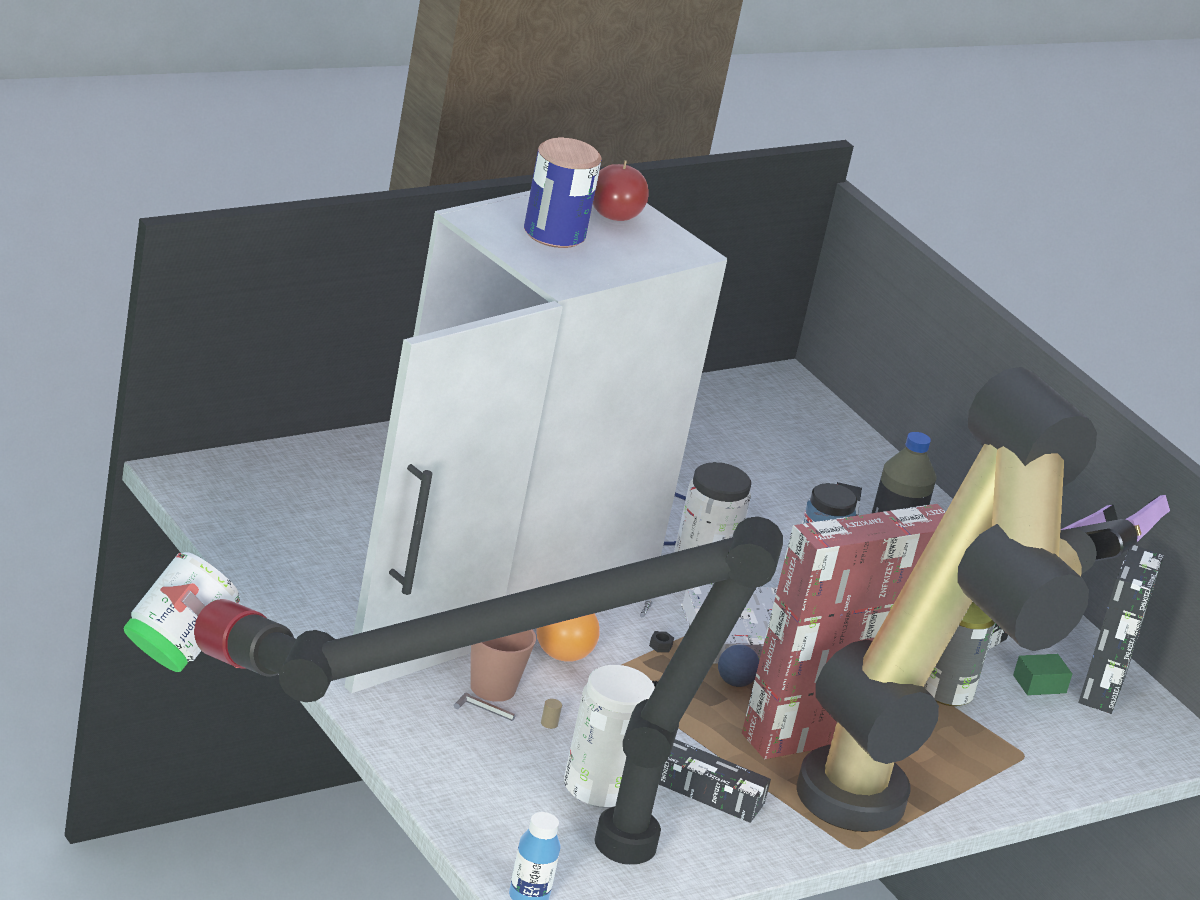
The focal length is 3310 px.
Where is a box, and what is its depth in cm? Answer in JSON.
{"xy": [1120, 628], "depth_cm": 403.0}
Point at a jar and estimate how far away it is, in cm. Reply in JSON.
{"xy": [603, 733], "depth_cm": 367.9}
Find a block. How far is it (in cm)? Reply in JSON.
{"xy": [1042, 674], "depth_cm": 408.0}
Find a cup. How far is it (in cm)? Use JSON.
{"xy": [500, 665], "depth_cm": 384.0}
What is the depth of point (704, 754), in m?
3.796
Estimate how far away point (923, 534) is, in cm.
379.7
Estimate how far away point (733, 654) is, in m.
3.965
